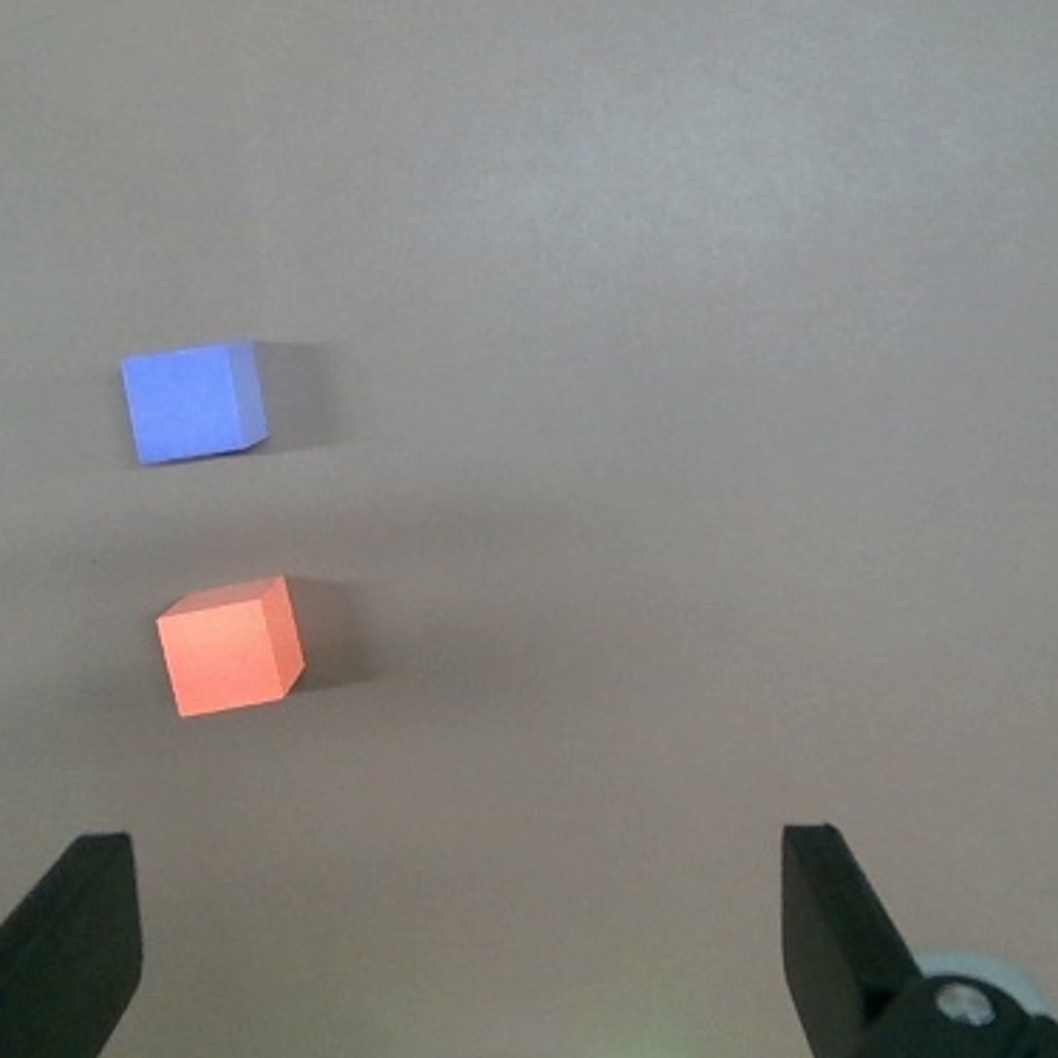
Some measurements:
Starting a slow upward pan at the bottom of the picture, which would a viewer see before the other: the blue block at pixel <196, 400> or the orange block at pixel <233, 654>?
the orange block
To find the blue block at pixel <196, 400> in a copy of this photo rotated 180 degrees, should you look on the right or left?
right
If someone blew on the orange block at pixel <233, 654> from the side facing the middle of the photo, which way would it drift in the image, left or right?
left
